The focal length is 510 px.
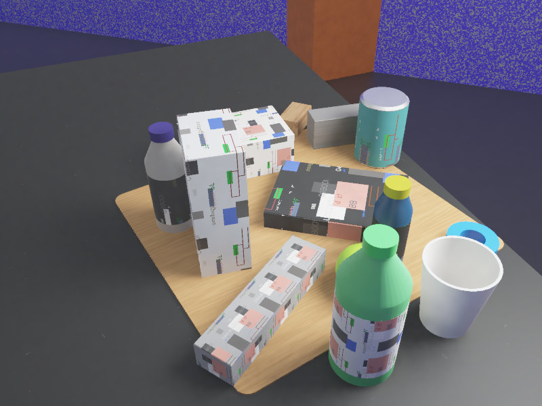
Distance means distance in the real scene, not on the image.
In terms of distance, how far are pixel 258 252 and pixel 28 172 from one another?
0.42 m

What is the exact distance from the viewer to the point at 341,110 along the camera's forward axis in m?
0.85

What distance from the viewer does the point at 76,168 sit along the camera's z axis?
2.725 feet

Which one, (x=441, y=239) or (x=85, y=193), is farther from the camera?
(x=85, y=193)

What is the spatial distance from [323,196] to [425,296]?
22.2cm

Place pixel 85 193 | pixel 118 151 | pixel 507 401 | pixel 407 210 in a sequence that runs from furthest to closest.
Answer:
pixel 118 151 > pixel 85 193 > pixel 407 210 > pixel 507 401

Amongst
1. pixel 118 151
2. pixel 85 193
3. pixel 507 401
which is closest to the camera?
pixel 507 401

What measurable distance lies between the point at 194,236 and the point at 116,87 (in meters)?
0.51

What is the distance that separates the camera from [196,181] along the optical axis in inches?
21.42

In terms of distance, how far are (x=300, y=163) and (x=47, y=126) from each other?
1.610ft

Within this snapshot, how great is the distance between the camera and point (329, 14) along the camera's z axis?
279.4 cm

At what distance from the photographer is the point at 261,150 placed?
77.4 centimetres

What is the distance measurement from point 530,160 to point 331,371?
218.7 cm

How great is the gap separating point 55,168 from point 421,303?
0.61m

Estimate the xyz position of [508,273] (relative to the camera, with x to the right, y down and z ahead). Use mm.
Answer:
(297, 89, 637)

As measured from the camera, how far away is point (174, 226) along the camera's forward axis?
694 millimetres

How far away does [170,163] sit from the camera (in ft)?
2.09

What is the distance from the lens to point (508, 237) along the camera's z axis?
196.1cm

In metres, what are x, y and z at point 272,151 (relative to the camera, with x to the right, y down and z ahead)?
(0.002, -0.080, 0.782)

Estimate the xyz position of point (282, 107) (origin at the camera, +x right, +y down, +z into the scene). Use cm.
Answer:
(2.3, -18.5, 98.3)

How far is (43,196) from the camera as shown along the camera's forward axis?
2.540 ft

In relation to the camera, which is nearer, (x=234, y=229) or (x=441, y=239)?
(x=441, y=239)
